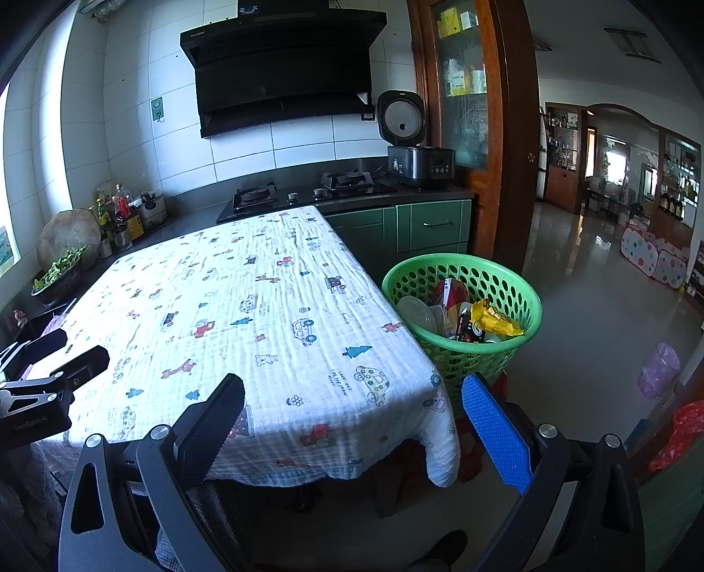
what is distance between the yellow wrapper seen at [494, 318] and the spot at pixel [193, 203]
Answer: 1467 millimeters
Which is the closer of the two, the rice cooker seen at [418, 162] or the yellow wrapper seen at [494, 318]?
Answer: the yellow wrapper
Can you tell how far the gas stove seen at [307, 193] is from the camera?
Answer: 1125 millimeters
